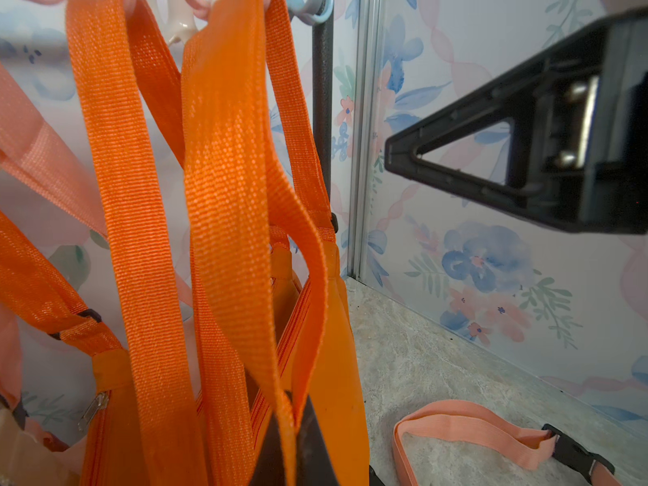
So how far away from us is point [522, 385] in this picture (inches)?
~19.8 in.

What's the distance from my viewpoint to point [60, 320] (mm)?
~165 mm.

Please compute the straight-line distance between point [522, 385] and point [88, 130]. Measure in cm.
~64.6 cm.

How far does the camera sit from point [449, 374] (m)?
~0.511 m.

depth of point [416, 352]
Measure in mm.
~550 mm.

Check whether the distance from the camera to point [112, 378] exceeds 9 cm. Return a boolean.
True

